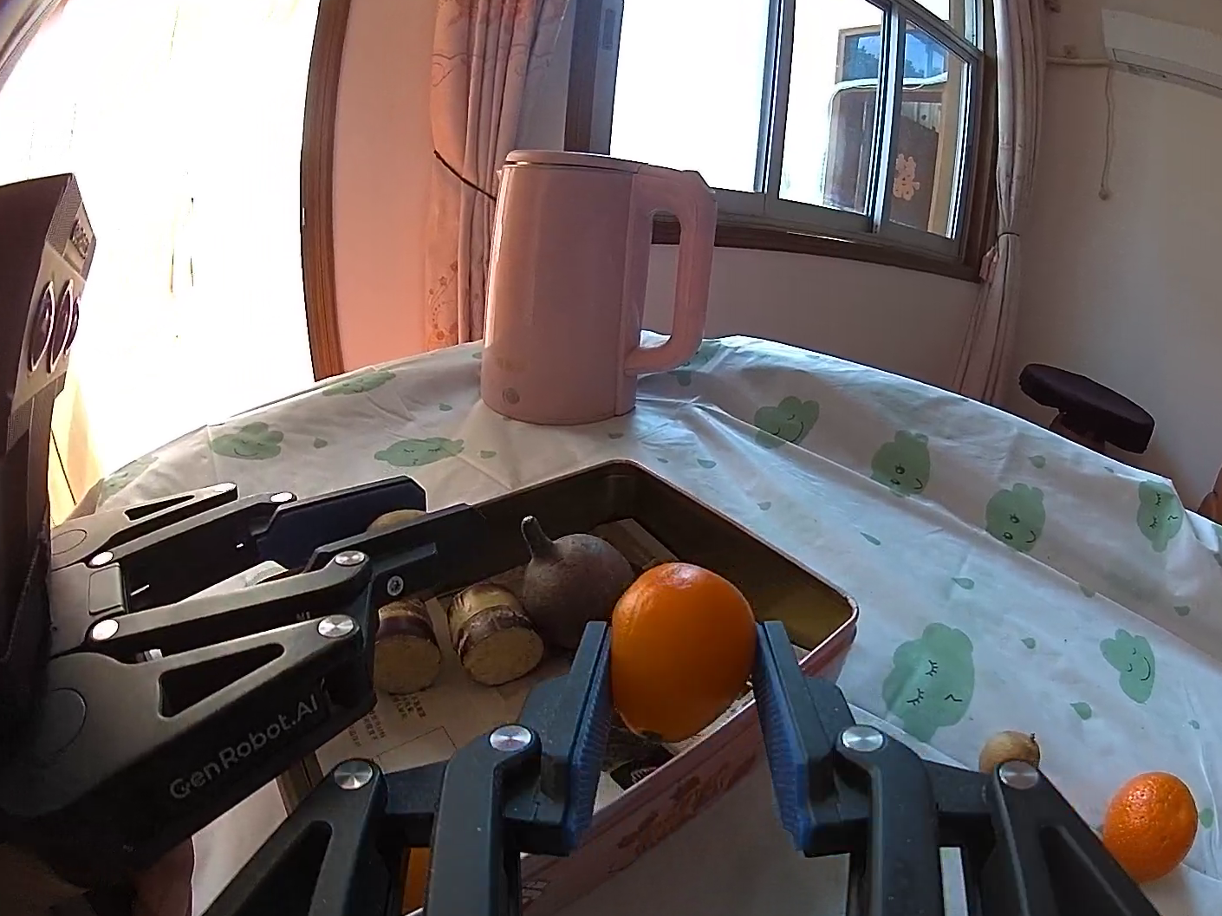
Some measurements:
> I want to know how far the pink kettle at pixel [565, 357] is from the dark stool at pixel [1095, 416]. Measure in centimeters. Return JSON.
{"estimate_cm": 186}
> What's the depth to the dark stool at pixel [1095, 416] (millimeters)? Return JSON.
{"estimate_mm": 1420}
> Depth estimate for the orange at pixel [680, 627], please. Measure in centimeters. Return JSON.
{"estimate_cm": 11}
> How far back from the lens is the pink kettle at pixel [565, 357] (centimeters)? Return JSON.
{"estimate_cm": 39}
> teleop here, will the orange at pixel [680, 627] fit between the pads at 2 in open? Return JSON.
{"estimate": true}
